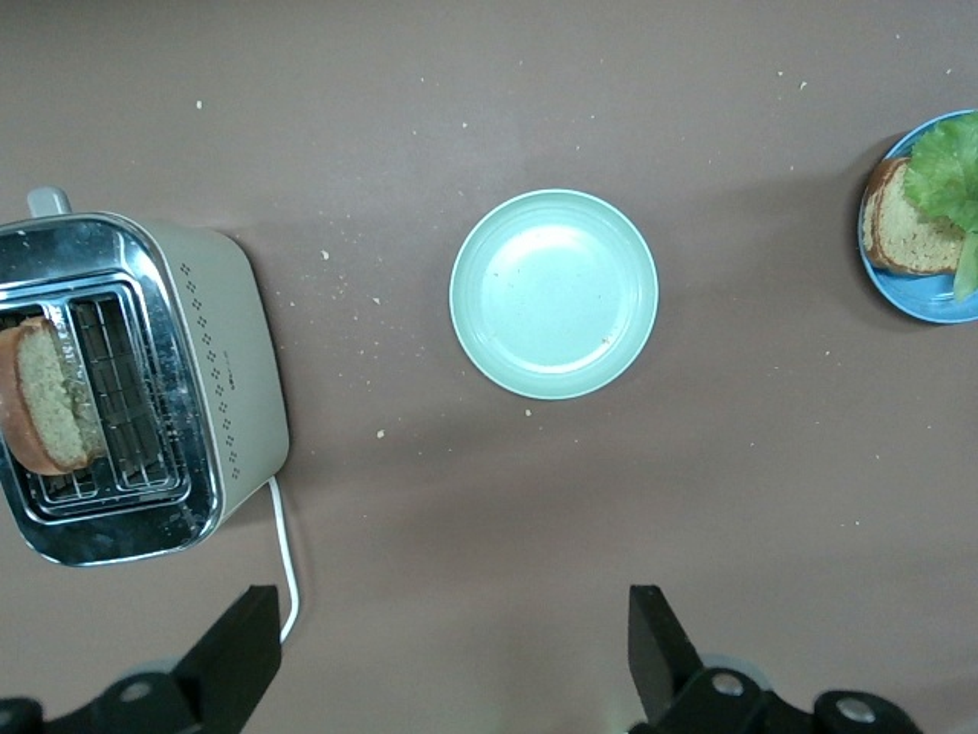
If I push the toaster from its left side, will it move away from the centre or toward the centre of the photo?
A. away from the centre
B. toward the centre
B.
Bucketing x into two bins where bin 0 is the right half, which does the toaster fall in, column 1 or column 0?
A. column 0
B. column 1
B.
